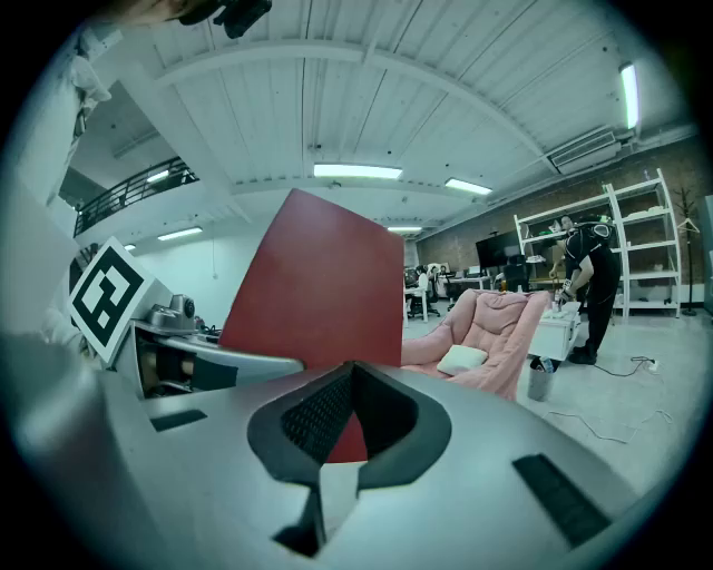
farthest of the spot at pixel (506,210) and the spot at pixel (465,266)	spot at pixel (465,266)
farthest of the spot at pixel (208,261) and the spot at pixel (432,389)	spot at pixel (208,261)
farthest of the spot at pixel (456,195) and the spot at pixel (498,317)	spot at pixel (456,195)
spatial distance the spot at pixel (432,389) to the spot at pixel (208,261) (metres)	4.58
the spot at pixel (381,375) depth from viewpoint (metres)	0.09
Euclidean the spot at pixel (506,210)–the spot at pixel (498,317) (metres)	4.14
